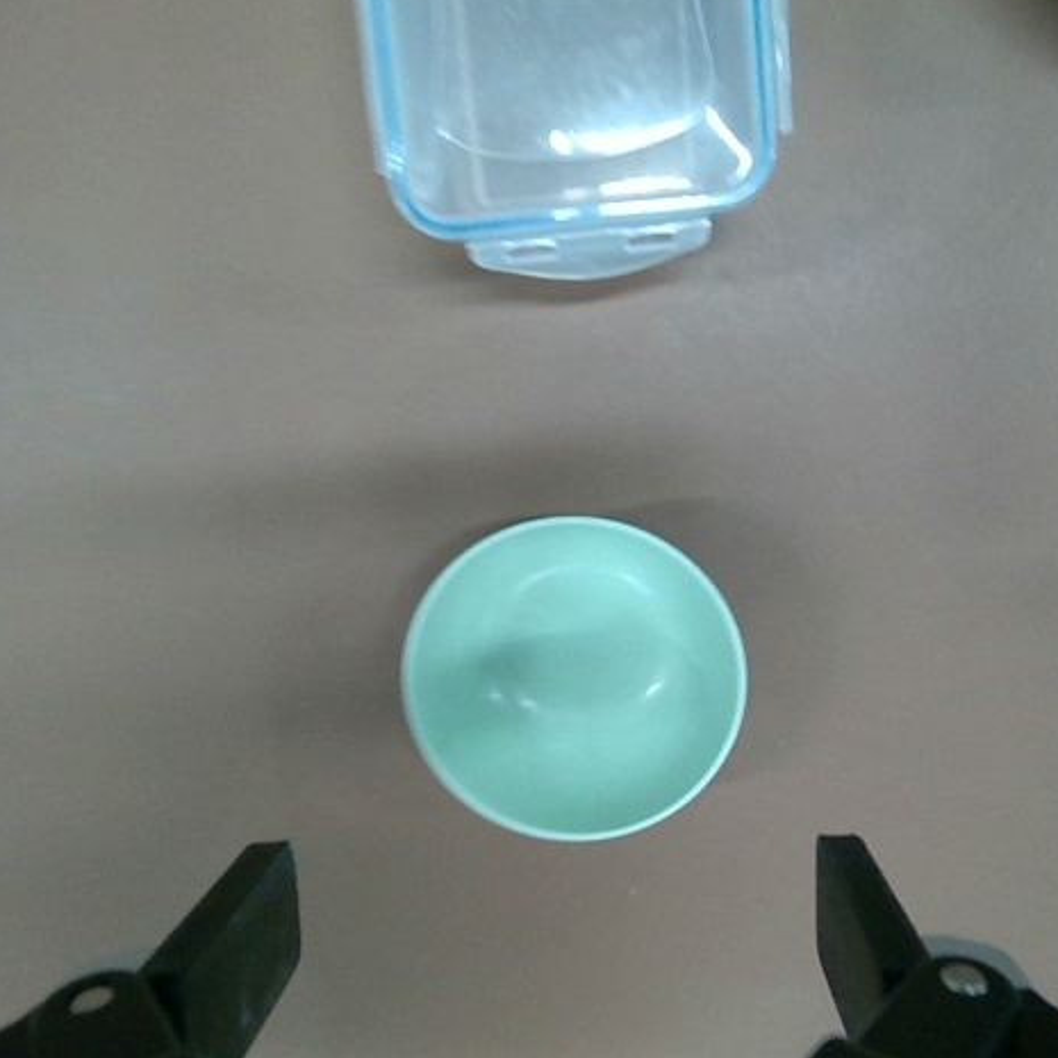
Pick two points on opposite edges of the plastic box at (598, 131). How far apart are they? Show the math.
True span ≈ 14.3 cm
Edge pixels: (374, 131), (786, 131)
Apparent span = 786 - 374 = 412 px
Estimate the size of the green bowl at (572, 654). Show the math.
True span ≈ 13.7 cm
Edge pixels: (403, 679), (745, 679)
Apparent span = 745 - 403 = 342 px
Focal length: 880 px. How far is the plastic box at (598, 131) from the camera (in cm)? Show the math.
Distance from the camera = focal length · true span / apparent span = 880 · 14.3 / 412 = 30.5 cm
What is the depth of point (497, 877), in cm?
42.5
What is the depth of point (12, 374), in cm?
38.2
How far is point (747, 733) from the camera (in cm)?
41.0
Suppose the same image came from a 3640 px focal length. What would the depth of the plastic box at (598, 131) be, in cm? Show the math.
Distance from the camera = focal length · true span / apparent span = 3640 · 14.3 / 412 = 126.3 cm
